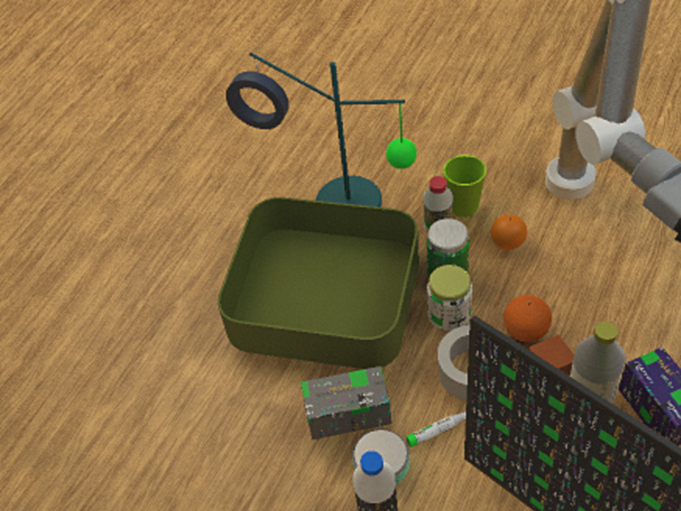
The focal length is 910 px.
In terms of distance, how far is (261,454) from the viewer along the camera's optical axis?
1.40m

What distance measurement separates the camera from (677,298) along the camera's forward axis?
1.52 m

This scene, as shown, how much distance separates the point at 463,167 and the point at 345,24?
592mm

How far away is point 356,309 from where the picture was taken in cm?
155.6

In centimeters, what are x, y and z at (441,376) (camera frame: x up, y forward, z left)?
(-19.0, 143.1, -15.9)

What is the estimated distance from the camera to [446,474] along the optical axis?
4.432ft

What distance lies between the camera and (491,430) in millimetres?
1102

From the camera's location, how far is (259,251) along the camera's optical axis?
1.66 meters

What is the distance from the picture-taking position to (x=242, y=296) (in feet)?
5.23

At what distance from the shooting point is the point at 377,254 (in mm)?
1629

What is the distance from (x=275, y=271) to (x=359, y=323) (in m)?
0.19

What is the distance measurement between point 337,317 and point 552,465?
57.8 centimetres

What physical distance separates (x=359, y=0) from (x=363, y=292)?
0.85 m

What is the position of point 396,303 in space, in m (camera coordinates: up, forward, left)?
(-0.081, 1.557, -0.096)
